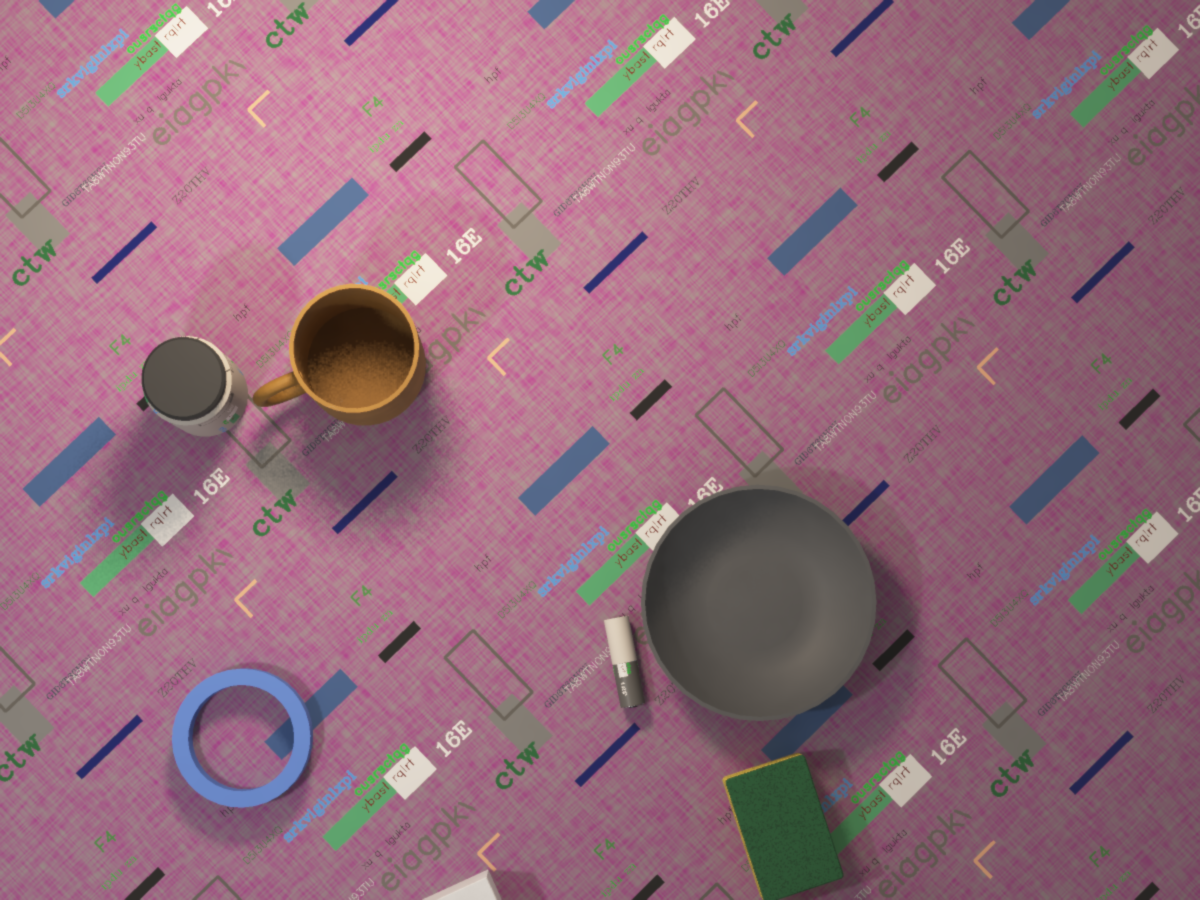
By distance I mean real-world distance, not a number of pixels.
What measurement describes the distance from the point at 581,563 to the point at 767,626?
0.144 meters

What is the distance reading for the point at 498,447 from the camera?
1.903 metres

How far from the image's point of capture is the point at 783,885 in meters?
1.851

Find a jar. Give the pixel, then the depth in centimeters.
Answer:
[194,386], 177.2 centimeters

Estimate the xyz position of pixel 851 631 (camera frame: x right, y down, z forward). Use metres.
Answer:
(0.182, 0.132, 1.877)

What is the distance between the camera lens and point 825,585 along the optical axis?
74.56 inches

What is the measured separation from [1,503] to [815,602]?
1.966 ft

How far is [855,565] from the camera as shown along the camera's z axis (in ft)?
6.152

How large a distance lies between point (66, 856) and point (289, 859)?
16.1 centimetres

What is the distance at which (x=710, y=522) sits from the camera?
1.885 meters

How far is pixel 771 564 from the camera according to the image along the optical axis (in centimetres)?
189.8

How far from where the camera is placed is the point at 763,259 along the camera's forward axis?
1.918 meters

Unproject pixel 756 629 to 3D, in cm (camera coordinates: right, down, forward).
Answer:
(11.4, 13.1, 189.5)

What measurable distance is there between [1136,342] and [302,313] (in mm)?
617

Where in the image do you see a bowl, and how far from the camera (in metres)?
(758, 602), 1.896 metres

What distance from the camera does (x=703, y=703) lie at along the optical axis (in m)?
1.855
